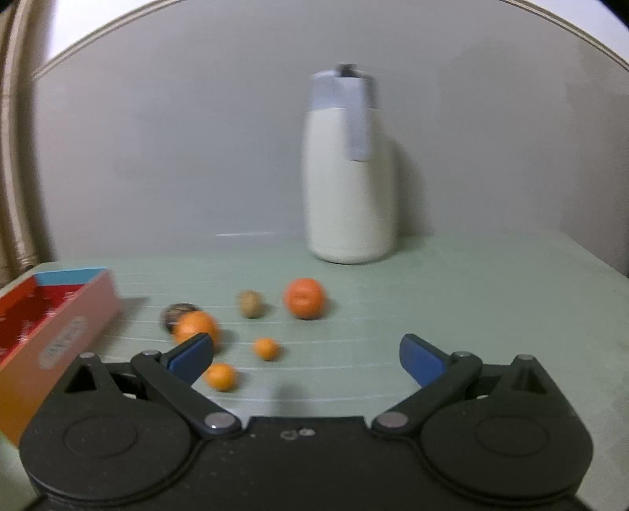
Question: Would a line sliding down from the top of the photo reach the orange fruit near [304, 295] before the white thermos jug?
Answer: no

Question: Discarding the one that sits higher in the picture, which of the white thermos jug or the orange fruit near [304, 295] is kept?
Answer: the orange fruit

